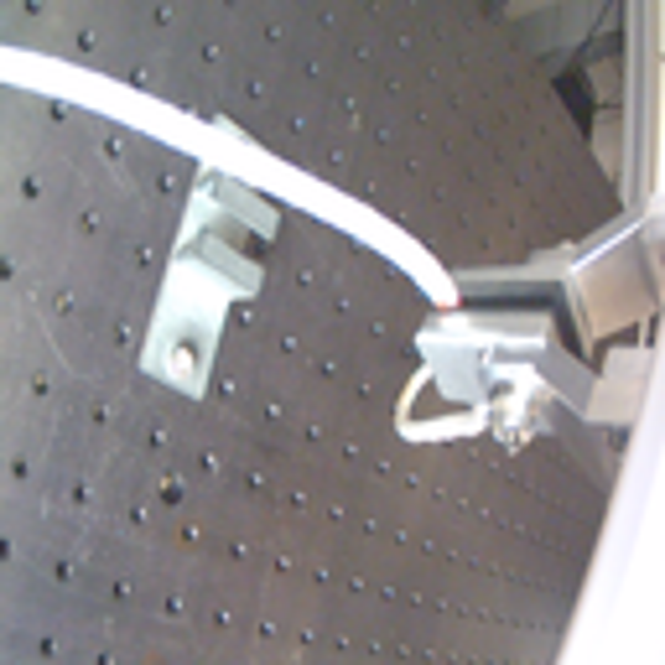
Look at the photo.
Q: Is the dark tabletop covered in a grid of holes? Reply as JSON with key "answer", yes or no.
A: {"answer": "yes"}
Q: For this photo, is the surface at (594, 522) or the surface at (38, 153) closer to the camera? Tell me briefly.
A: the surface at (38, 153)
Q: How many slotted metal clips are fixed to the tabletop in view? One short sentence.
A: There is one slotted metal clip on the tabletop.
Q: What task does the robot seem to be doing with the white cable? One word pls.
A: Routing
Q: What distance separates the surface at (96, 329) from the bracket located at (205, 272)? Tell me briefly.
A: Straight line: 4.6 cm.
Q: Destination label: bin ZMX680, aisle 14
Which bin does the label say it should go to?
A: Bin ZMX680
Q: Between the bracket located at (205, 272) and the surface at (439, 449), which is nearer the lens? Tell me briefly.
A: Closer: the bracket located at (205, 272)
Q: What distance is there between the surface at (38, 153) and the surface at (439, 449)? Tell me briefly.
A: Roughly 24.4 cm.
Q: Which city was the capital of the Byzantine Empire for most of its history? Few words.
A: Constantinople
